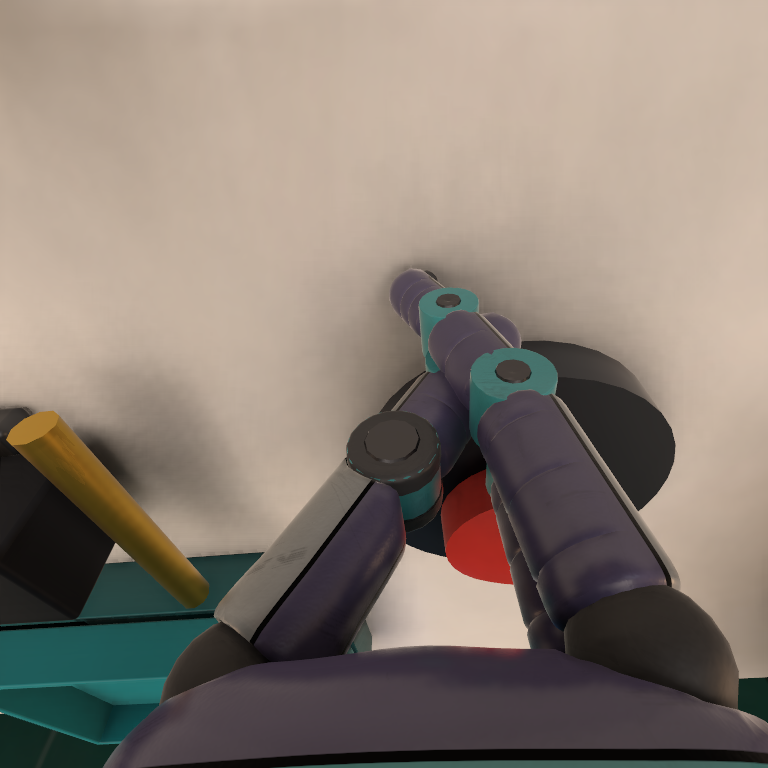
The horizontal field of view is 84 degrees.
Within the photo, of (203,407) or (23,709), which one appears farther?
(23,709)

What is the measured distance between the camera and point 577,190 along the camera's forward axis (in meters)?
0.105

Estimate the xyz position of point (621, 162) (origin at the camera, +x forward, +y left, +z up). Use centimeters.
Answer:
(10.1, -5.6, 5.3)

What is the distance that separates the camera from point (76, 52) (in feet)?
0.282

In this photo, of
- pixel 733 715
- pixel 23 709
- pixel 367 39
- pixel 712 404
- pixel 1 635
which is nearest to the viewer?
pixel 733 715

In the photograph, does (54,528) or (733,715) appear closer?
(733,715)

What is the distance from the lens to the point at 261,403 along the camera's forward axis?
0.151 m

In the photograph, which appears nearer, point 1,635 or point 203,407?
point 203,407

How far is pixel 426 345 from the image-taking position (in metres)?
0.100

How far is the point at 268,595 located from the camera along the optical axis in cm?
5.7

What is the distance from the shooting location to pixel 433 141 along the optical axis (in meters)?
0.097

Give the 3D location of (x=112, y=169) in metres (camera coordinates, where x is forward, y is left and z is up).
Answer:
(0.100, 0.064, 0.051)

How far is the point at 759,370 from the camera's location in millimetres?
144

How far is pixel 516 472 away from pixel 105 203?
0.375 ft

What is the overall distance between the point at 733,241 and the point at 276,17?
0.124 meters

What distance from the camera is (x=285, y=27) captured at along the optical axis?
8.4 centimetres

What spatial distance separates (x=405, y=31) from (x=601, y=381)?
3.89 inches

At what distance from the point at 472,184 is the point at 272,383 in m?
0.087

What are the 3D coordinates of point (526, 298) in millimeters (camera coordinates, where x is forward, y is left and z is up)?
(125, -42, 25)

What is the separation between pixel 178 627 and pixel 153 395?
0.121 meters

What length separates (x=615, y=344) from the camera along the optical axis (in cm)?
13.6

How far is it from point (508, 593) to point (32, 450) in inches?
9.91

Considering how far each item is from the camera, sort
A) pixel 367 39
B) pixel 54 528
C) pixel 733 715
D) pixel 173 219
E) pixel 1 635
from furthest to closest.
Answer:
1. pixel 1 635
2. pixel 54 528
3. pixel 173 219
4. pixel 367 39
5. pixel 733 715
